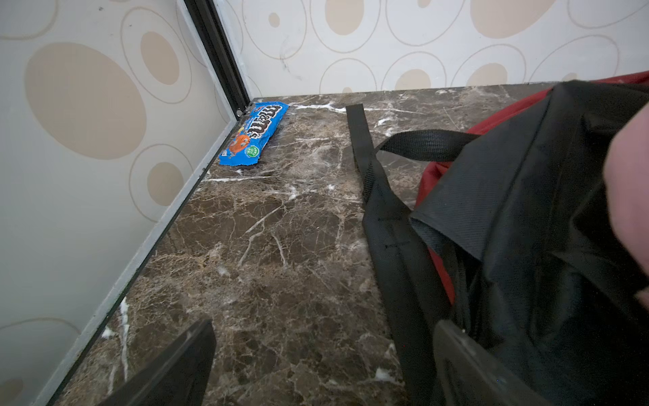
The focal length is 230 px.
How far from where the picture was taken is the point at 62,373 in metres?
0.21

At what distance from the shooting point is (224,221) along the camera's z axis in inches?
9.75

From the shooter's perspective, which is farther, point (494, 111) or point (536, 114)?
point (494, 111)

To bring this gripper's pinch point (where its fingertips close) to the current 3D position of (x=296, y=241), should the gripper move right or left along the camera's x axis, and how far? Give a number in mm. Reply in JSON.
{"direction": "left", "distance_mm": 25}

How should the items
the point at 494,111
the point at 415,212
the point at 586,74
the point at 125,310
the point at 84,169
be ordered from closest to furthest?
the point at 415,212
the point at 125,310
the point at 84,169
the point at 494,111
the point at 586,74

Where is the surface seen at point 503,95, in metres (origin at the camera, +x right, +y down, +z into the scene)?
(0.251, -0.139, 0.314)

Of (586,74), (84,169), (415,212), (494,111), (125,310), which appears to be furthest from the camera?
(586,74)

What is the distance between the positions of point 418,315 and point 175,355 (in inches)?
5.77

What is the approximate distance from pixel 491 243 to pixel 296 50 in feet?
1.28

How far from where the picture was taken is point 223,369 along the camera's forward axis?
0.16 meters

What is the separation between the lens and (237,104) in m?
0.44

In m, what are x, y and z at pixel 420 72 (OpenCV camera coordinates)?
(0.164, -0.202, 0.379)

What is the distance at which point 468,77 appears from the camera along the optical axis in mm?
372

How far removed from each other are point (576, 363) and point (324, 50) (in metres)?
0.42

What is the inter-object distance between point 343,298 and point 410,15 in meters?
0.38

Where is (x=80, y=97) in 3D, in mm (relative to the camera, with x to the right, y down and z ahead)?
(-243, -98, 226)

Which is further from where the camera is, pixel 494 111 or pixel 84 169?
pixel 494 111

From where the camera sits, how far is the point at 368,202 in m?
0.23

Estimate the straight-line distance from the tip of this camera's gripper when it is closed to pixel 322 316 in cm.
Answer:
8.4

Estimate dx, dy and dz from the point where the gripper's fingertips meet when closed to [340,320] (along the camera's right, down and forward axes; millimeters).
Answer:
(13, 33, 75)

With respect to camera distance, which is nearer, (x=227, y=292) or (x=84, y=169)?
(x=227, y=292)

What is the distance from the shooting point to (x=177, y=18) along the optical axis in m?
0.33

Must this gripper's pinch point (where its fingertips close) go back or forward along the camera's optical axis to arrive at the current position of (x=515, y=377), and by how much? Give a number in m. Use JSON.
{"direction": "back", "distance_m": 0.031}

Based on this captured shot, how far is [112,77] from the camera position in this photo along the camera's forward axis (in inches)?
9.97

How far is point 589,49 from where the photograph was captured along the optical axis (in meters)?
0.32

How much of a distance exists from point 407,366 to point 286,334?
0.281 feet

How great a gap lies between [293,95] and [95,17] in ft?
0.89
